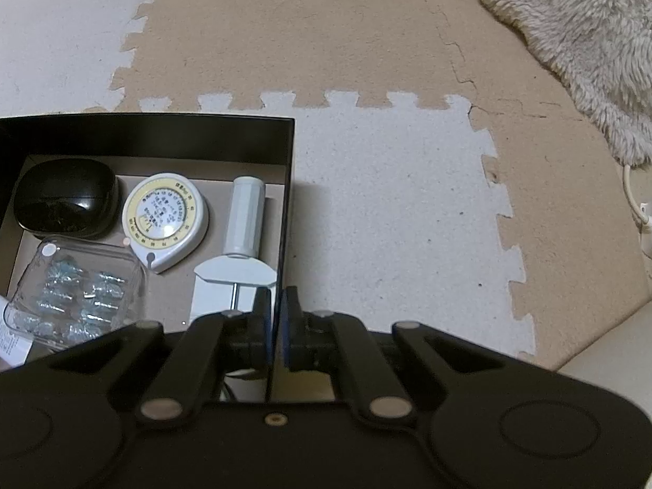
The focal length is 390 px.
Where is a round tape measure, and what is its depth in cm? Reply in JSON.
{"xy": [166, 222], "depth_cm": 21.9}
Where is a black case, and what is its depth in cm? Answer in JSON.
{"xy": [64, 198], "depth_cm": 21.8}
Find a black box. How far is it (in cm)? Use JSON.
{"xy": [145, 135], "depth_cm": 21.3}
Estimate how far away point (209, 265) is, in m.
0.20
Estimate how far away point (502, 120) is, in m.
0.27
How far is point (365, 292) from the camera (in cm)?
21.9
